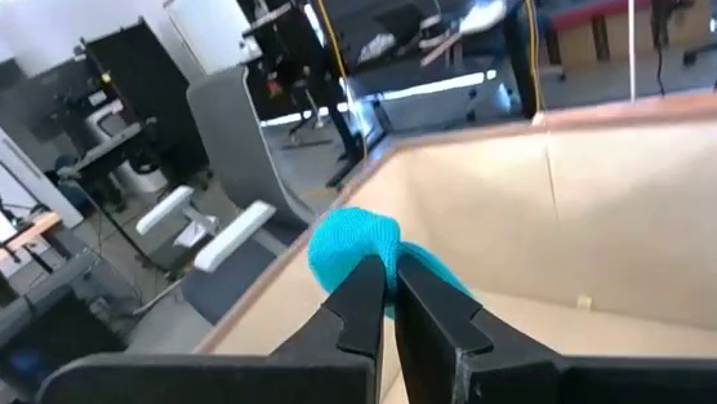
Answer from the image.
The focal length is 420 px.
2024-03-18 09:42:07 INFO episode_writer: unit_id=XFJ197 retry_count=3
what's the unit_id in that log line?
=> XFJ197
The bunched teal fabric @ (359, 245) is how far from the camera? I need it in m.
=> 0.11
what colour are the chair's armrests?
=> White or light grey
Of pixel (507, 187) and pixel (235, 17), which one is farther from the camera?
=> pixel (235, 17)
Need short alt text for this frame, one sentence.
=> A black gripper holds a bunched teal cloth over a pale-sided bin in a cluttered workspace.
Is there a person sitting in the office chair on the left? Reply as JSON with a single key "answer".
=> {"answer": "no"}
